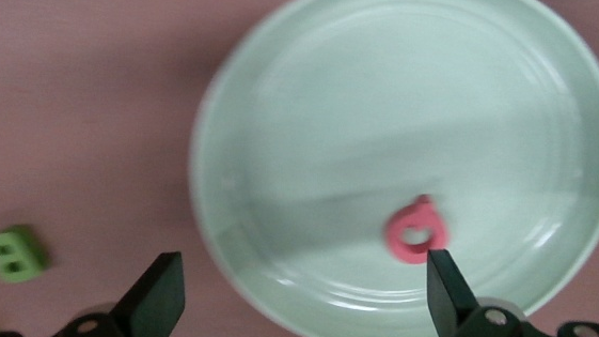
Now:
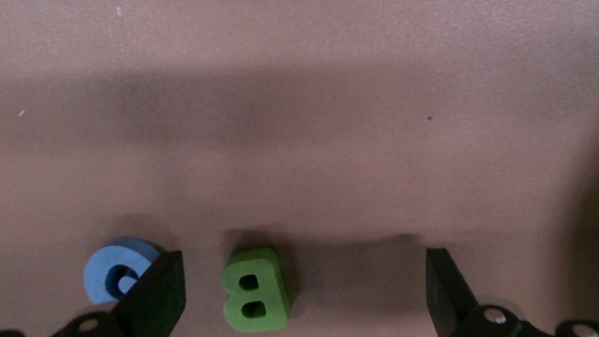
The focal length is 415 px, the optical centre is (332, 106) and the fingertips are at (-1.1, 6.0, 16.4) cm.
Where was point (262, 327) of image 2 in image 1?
[23, 278]
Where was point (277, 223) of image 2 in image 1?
[23, 206]
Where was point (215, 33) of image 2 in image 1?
out of view
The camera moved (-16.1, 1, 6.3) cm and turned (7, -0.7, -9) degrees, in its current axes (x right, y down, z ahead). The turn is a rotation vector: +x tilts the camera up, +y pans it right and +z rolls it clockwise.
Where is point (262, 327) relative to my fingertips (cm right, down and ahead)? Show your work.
Match in image 1: (23, 278)
Lens distortion: small
Without the rotation = (23, 278) rotated by (-7, 0.7, 9) degrees = (-13, 285)
Disparity in x = -13 - 262 = -275 px
Pixels from centre = -13 - 332 = -345 px
Depth = (focal length * move right - pixels from centre * move ahead) / disparity = (415 * (-16.1) - (-345) * 6.3) / (-275) = (-6681.5 - (-2173.5)) / (-275) = -4508 / (-275) = 16.4 cm
Right of the camera = (x - centre x) * depth / focal length = (262 - 332) * 16.4 / 415 = -2.8 cm
Down from the camera = (y - centre y) * depth / focal length = (327 - 106) * 16.4 / 415 = 8.7 cm
Offset = (right, down, depth) - fingertips = (-2.8, 8.7, 16.4) - (-1.1, 6.0, 16.4) = (-1.7, 2.7, 0.0) cm
Between the fingers? no
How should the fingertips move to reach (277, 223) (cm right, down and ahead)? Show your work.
Match in image 1: (23, 206)
Lens distortion: small
Without the rotation = (23, 206) rotated by (-7, 0.7, 9) degrees = (6, 209)
Disparity in x = 6 - 277 = -271 px
Pixels from centre = 6 - 332 = -326 px
Depth = (focal length * move right - pixels from centre * move ahead) / disparity = (415 * (-16.1) - (-326) * 6.3) / (-271) = (-6681.5 - (-2053.8)) / (-271) = -4627.7 / (-271) = 17.1 cm
Right of the camera = (x - centre x) * depth / focal length = (277 - 332) * 17.1 / 415 = -2.3 cm
Down from the camera = (y - centre y) * depth / focal length = (223 - 106) * 17.1 / 415 = 4.8 cm
Offset = (right, down, depth) - fingertips = (-2.3, 4.8, 17.1) - (-1.1, 6.0, 16.4) = (-1.2, -1.2, 0.7) cm
Between the fingers? maybe
